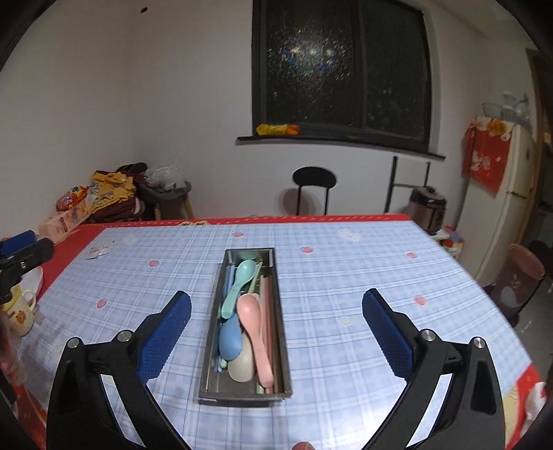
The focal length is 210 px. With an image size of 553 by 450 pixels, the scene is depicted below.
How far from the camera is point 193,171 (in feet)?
4.091

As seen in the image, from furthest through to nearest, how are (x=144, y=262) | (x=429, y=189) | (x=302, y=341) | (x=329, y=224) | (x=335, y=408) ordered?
(x=429, y=189), (x=329, y=224), (x=144, y=262), (x=302, y=341), (x=335, y=408)

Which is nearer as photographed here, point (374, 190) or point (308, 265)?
point (308, 265)

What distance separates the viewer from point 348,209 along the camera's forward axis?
4.694 feet

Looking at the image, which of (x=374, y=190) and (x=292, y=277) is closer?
(x=292, y=277)

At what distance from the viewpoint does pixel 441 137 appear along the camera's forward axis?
1.180 meters

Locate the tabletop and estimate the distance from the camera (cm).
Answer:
[363,263], 42.7 cm

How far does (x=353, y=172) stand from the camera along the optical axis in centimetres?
130.6

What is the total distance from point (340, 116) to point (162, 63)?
124.6cm

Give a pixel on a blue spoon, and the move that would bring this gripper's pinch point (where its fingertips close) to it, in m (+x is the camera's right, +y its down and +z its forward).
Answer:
(231, 341), offset (-0.056, 0.102, 0.106)

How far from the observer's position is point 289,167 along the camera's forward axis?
1.277 m

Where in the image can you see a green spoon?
[245,272]

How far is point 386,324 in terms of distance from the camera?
0.077 metres

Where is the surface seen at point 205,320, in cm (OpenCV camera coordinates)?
(-11.0, 14.2, 30.2)

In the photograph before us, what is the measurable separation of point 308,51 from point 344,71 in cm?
27.4

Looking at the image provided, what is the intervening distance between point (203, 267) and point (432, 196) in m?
1.294

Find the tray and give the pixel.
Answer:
(244, 391)

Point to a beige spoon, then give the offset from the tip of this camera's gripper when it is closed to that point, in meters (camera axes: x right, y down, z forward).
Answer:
(242, 367), offset (-0.041, 0.132, 0.092)

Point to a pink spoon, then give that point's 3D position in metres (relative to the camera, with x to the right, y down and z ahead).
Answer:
[254,332], at (-0.028, 0.138, 0.263)

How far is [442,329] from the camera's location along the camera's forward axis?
0.246 meters

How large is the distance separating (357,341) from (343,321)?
0.043m

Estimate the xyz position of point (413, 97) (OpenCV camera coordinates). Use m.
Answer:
(1.088, -1.043, 1.163)

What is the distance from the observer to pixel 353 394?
0.189 meters
